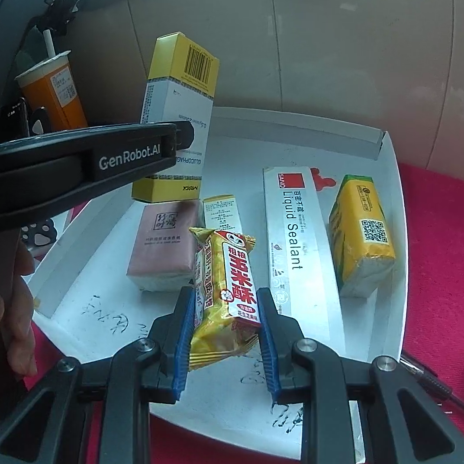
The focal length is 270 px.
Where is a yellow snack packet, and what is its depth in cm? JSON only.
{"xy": [227, 320], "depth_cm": 9.4}
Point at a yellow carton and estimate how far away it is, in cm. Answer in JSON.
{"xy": [181, 83], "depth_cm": 15.5}
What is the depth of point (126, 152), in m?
0.079
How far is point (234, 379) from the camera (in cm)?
14.7
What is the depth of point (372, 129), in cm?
25.0
